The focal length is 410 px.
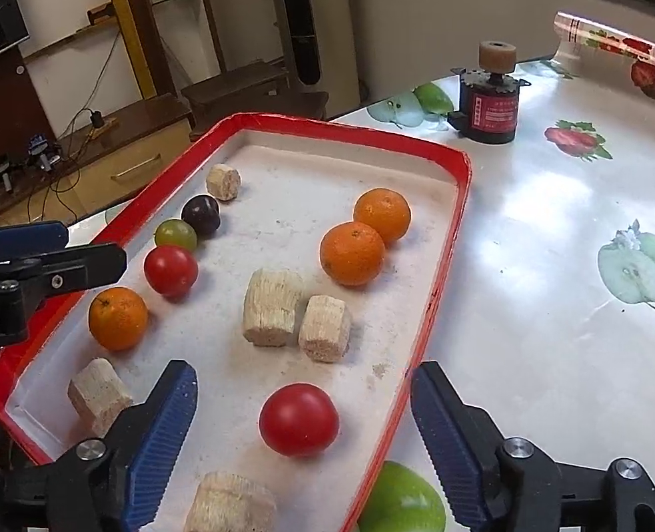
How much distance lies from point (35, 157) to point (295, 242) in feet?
5.695

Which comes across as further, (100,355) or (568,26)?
(568,26)

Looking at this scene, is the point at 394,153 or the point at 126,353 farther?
the point at 394,153

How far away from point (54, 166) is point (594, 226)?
6.126 feet

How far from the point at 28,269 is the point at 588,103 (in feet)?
1.829

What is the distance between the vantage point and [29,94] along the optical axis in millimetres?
1446

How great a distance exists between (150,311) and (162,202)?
0.093m

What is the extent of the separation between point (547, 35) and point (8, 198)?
86.42 inches

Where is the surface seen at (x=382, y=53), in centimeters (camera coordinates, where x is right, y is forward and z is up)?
(29.7, 191.4, 109.7)

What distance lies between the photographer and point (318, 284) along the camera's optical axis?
239 mm

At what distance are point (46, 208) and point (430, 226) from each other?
1697mm

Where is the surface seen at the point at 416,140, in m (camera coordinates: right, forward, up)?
(0.068, 0.296, 0.095)

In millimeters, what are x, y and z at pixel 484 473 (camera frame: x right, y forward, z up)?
(32, 72, -42)

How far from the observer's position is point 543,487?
64 mm

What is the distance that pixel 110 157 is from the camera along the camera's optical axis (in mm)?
1502

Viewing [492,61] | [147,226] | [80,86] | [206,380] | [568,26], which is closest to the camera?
[206,380]

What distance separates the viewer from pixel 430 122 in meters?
0.379

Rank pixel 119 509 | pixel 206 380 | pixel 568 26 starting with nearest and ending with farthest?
pixel 119 509 → pixel 206 380 → pixel 568 26

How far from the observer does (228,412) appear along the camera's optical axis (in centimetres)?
18.6

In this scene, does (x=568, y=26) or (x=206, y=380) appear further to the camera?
(x=568, y=26)

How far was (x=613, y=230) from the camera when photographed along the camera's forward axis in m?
0.252

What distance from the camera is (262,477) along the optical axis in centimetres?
16.3

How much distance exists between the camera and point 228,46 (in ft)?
6.196
